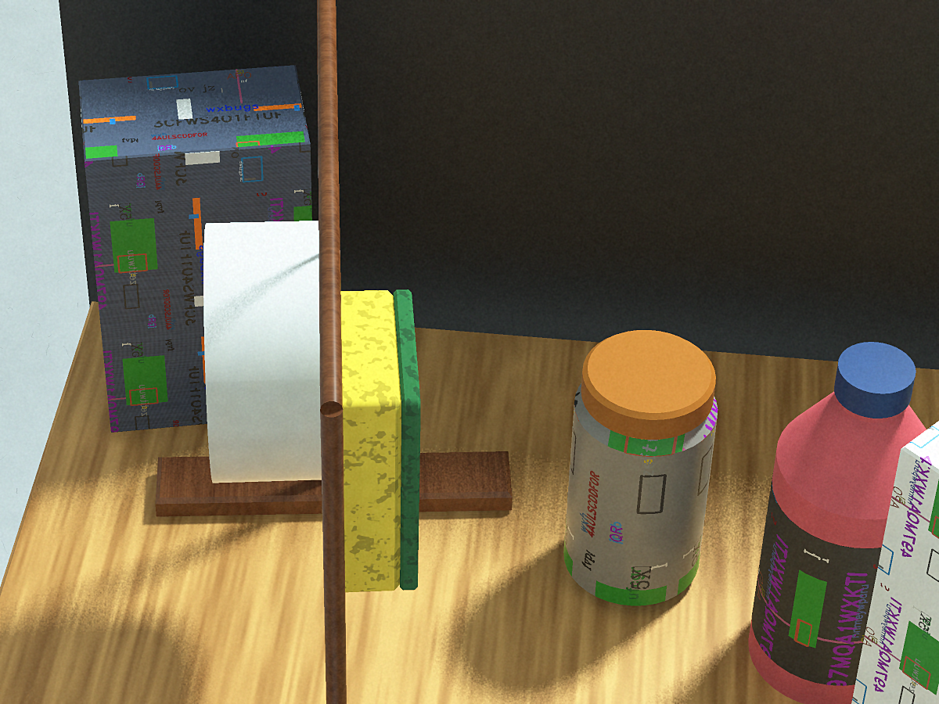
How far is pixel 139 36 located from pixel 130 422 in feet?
0.591

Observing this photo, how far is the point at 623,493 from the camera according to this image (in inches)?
40.81

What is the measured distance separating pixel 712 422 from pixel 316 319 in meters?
0.192

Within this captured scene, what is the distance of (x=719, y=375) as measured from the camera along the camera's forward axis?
1202mm

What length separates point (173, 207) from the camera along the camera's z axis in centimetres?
107.9

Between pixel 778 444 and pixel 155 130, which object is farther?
pixel 155 130

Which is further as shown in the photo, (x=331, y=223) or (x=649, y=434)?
(x=649, y=434)

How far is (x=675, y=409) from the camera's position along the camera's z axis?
3.319ft

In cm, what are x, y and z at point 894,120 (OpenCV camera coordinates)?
(19.7, -10.7, 115.5)

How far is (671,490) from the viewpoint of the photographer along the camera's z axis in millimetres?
1036

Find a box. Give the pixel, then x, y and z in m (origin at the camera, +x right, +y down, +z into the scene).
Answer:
(162,207), at (-0.133, -0.062, 1.078)

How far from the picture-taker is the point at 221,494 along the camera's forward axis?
1.116 meters

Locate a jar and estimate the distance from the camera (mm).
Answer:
(640, 467), 1025 mm

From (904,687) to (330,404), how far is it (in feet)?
0.643

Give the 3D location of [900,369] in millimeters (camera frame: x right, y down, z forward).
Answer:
(167, 7, 963)

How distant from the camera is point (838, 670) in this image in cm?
103.1

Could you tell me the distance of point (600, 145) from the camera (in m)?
1.180

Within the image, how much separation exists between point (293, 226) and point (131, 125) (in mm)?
141
